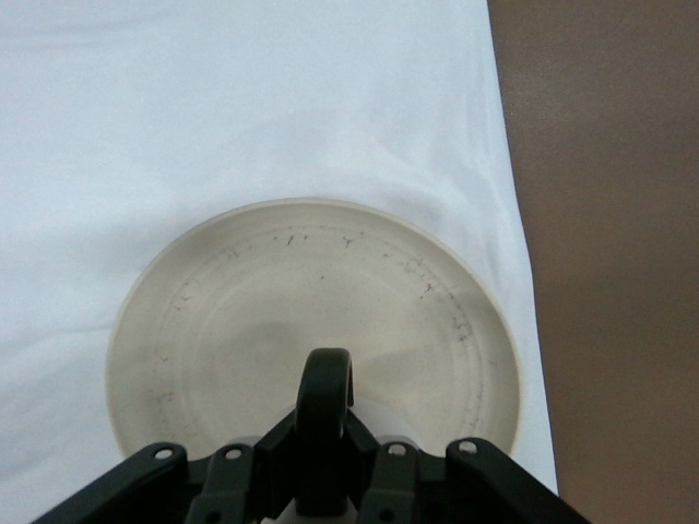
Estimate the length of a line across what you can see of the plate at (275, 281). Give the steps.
Physical size: about 21.9 cm
Opposite edges: (114, 330), (505, 325)
Apparent size = sqrt((505 - 114)^2 + (330 - 325)^2) = 391 px
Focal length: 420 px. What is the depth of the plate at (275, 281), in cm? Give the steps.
Depth = focal length * physical size / apparent size = 420 * 21.9 / 391 = 23.5 cm
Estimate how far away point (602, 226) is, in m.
0.238
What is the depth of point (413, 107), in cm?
22.2
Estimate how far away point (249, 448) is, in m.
0.114
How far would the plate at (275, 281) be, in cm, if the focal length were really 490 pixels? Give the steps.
Depth = focal length * physical size / apparent size = 490 * 21.9 / 391 = 27.4 cm
